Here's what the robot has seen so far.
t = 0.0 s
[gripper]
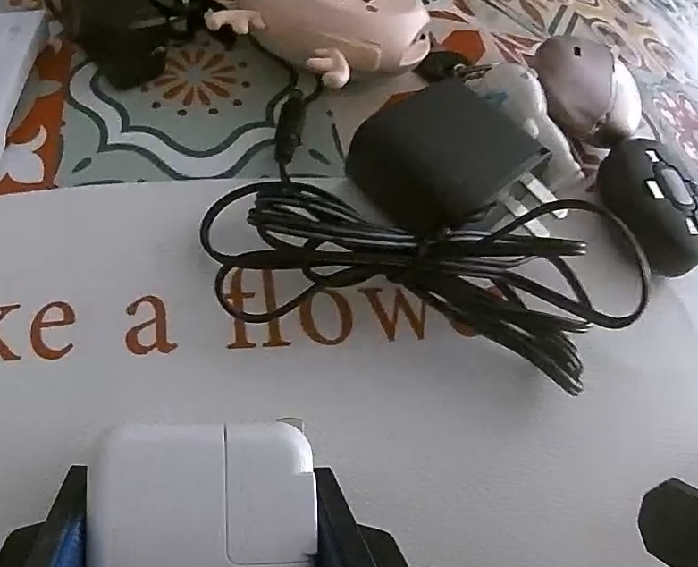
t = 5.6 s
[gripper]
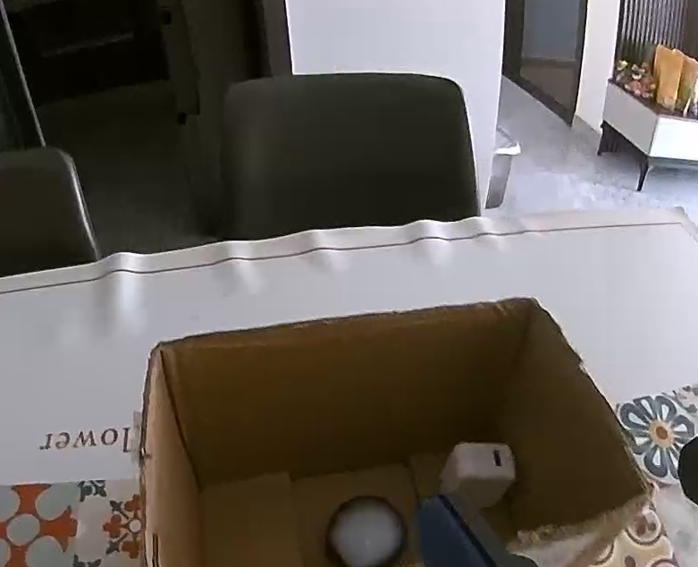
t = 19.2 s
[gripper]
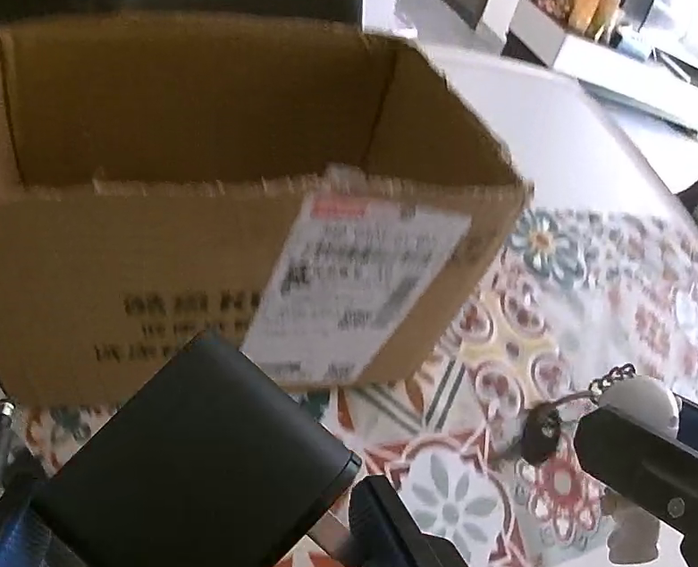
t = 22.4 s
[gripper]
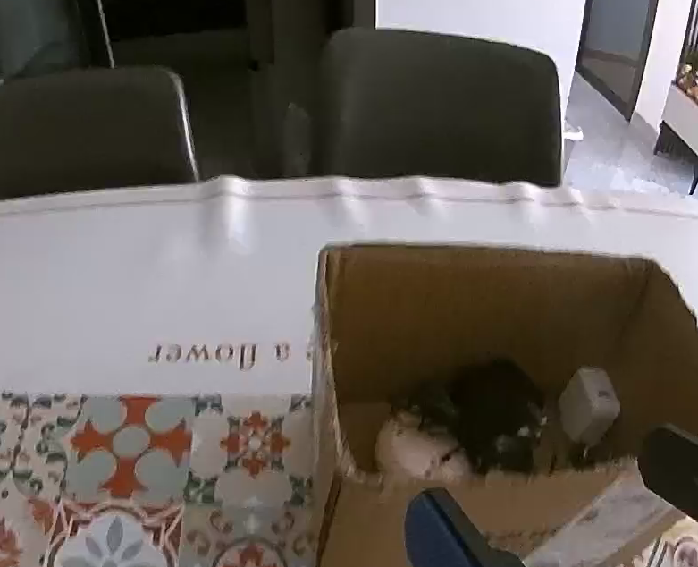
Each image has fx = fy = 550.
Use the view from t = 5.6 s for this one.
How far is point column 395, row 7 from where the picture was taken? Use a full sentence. The picture puts point column 395, row 7 at a depth of 51.2 inches.
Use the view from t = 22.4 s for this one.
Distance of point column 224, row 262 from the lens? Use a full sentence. Point column 224, row 262 has a depth from the camera of 20.6 inches.
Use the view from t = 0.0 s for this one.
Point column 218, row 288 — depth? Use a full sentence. The picture puts point column 218, row 288 at a depth of 5.8 inches.
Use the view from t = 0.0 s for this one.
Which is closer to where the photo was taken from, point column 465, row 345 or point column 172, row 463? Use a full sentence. Weighing point column 465, row 345 against point column 172, row 463 for camera distance, the nearer is point column 172, row 463.
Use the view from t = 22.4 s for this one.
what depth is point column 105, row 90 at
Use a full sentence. Point column 105, row 90 lies at roughly 23.8 inches from the camera.
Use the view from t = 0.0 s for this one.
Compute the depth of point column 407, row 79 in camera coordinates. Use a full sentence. Point column 407, row 79 lies at roughly 8.2 inches from the camera.
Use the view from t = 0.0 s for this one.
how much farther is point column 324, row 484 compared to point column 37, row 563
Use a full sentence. Depth-wise, point column 324, row 484 exceeds point column 37, row 563 by 1.5 inches.
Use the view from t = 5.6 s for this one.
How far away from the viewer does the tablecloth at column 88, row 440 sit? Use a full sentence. The z-distance from the camera to the tablecloth at column 88, row 440 is 16.0 inches.
